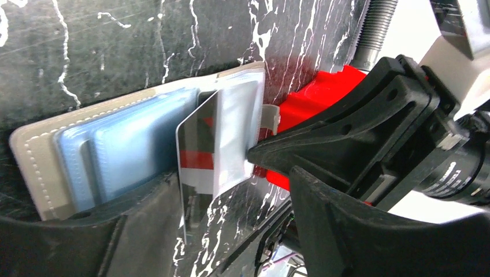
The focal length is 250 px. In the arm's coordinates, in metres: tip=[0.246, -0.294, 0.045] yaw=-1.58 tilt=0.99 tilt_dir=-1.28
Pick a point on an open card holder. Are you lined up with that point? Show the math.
Open card holder: at (34, 156)
Where the gripper would land if lowered straight down: (206, 156)
Gap right in the image ≈ -0.076 m
Gap up in the image ≈ 0.048 m
Image right, in the arm's axes = (cos(yaw), sin(yaw)) = (cos(-1.58), sin(-1.58)) = (-0.009, -1.000)
Image up, in the arm's axes = (-sin(yaw), cos(yaw)) = (1.000, -0.009)
Move = gap right × image right + gap up × image up = -0.076 × (-0.009, -1.000) + 0.048 × (1.000, -0.009) = (0.049, 0.076) m
Goal = tip + move = (0.246, -0.294) + (0.049, 0.076) = (0.295, -0.218) m
Distance to move = √(0.049² + 0.076²) = 0.090 m
Lined up (within 0.02 m)? 0.090 ≥ 0.02, so no
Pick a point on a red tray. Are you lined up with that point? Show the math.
Red tray: at (323, 92)
Where the gripper would land if lowered straight down: (206, 156)
Gap right in the image ≈ 0.184 m
Gap up in the image ≈ -0.021 m (as if seen from straight overhead; perspective puts the point's pixel above the landing spot)
Image right, in the arm's axes = (cos(yaw), sin(yaw)) = (cos(-1.58), sin(-1.58)) = (-0.009, -1.000)
Image up, in the arm's axes = (-sin(yaw), cos(yaw)) = (1.000, -0.009)
Move = gap right × image right + gap up × image up = 0.184 × (-0.009, -1.000) + (-0.021) × (1.000, -0.009) = (-0.023, -0.184) m
Goal = tip + move = (0.246, -0.294) + (-0.023, -0.184) = (0.223, -0.478) m
Distance to move = √((-0.023)² + (-0.184)²) = 0.185 m
Lined up (within 0.02 m)? 0.185 ≥ 0.02, so no
